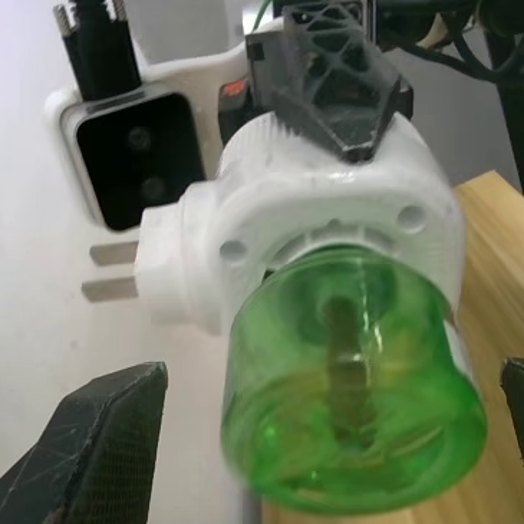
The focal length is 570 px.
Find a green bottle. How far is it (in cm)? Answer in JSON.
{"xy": [353, 415], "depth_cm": 9.1}
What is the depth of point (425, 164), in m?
0.108
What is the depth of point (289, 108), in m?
0.115
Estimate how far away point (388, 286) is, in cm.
9.8
